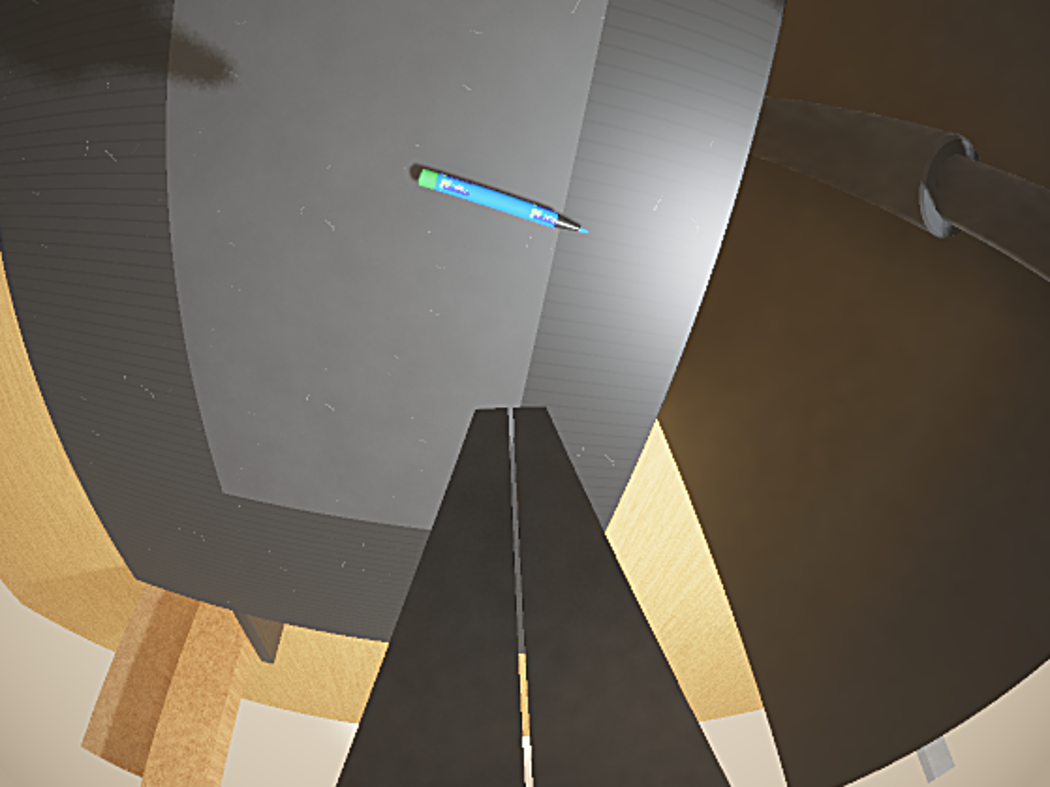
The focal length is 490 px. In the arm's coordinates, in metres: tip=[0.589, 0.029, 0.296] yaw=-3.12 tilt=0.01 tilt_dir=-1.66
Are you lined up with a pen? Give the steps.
Pen: pixel (494, 200)
Going straight down, the gripper lands at: (502, 204)
Error right in the picture ≈ -0.004 m
Error up in the picture ≈ 0.003 m
Picture right, in the arm's axes = (cos(yaw), sin(yaw)) = (cos(-3.12), sin(-3.12)) = (-1.000, -0.022)
Picture up, in the arm's axes = (-sin(yaw), cos(yaw)) = (0.022, -1.000)
Move = error right × picture right + error up × picture up = -0.004 × (-1.000, -0.022) + 0.003 × (0.022, -1.000) = (0.004, -0.003) m
Goal = tip + move = (0.589, 0.029) + (0.004, -0.003) = (0.593, 0.026) m
Length of the move = √(0.004² + (-0.003)²) = 0.005 m
Lined up (within 0.02 m)? 0.005 < 0.02, so yes
